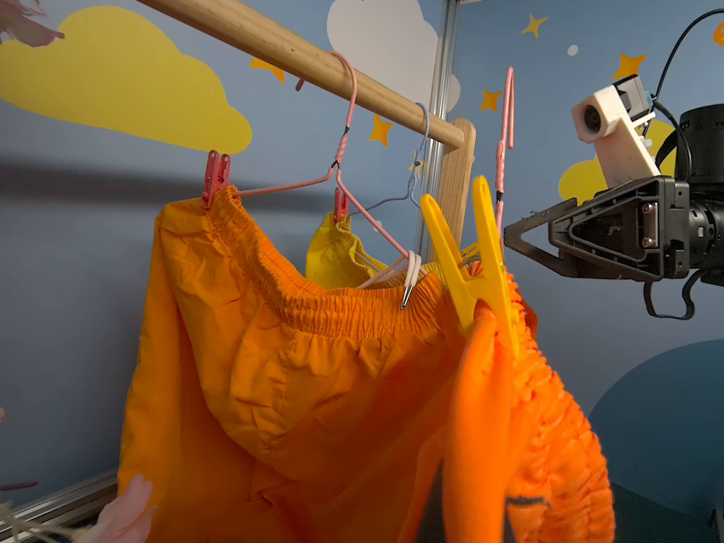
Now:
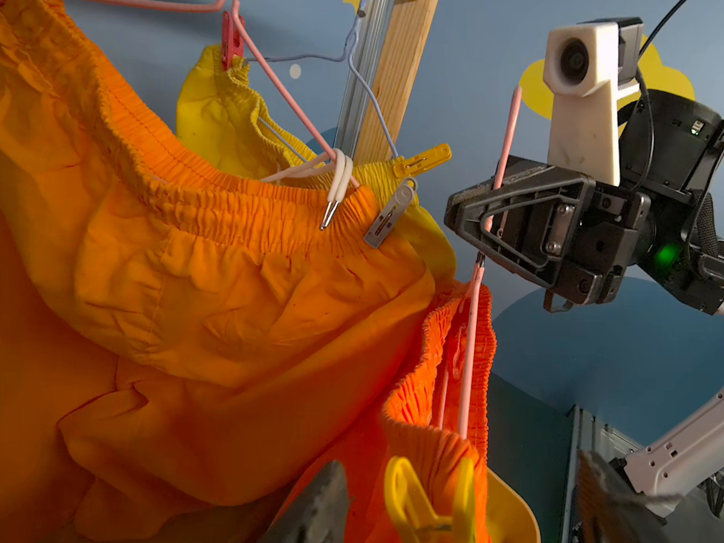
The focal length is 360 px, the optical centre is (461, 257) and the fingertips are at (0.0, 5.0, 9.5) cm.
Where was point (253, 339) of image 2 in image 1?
[354, 420]
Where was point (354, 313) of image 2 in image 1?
[432, 382]
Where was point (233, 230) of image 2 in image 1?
[338, 325]
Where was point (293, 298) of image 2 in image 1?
[383, 372]
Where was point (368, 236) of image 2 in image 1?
[438, 312]
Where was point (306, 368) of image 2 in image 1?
[395, 450]
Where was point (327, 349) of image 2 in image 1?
[414, 421]
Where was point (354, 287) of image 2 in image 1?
[431, 357]
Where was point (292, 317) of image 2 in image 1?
[383, 389]
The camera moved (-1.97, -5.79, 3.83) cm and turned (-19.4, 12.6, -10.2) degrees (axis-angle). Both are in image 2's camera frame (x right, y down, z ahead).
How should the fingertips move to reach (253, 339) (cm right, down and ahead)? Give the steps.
Same point in image 1: (354, 420)
Lens distortion: small, but non-square pixels can throw off triangulation
Estimated depth ≈ 28.4 cm
Right of the camera ≈ -16.4 cm
Down from the camera ≈ 6.0 cm
Offset = (right, down, depth) - fingertips = (-16.4, 6.0, 28.4) - (0.0, 5.0, 9.5) = (-16.4, 1.0, 18.9) cm
Is that point where the fingertips would close? no
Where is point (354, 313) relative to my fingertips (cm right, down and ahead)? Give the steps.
Same point in image 1: (432, 382)
Lens distortion: small
Corrected for the turn = (432, 382) rotated by (19.4, -12.6, 10.2) degrees = (342, 244)
Parallax in y = 244 - 313 = -69 px
Pixels from centre = 244 - 257 = -13 px
Depth = (focal length × move down - pixels from centre × move ahead) / parallax = (360 × (-5.79) - (-13) × 3.83) / (-69) = (-2084.4 - (-49.79)) / (-69) = -2034.61 / (-69) = 29.5 cm
Right of the camera ≈ -8.7 cm
Down from the camera ≈ 4.2 cm
Offset = (right, down, depth) - fingertips = (-8.7, 4.2, 29.5) - (0.0, 5.0, 9.5) = (-8.7, -0.8, 20.0) cm
Is that point where the fingertips would close? no
